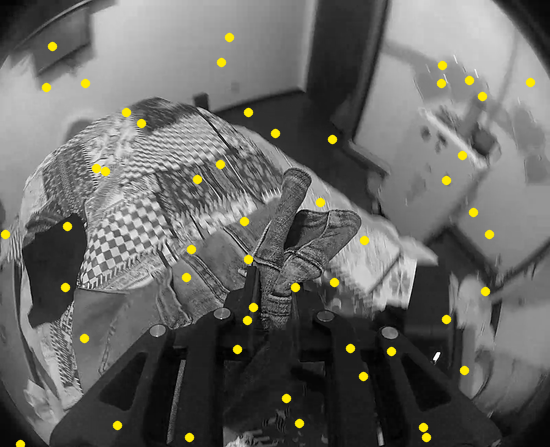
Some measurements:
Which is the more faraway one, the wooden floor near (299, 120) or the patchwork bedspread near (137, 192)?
The wooden floor.
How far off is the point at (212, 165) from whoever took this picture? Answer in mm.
452 mm.
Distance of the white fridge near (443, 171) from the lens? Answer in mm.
607 mm.
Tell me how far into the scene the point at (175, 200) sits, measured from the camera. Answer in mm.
361 mm.
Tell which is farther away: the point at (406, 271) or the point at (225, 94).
The point at (225, 94).
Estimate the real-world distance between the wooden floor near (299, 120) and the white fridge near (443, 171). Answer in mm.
1304 mm.
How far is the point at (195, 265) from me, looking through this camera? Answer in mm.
227 mm.
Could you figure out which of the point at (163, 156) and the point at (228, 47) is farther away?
The point at (228, 47).
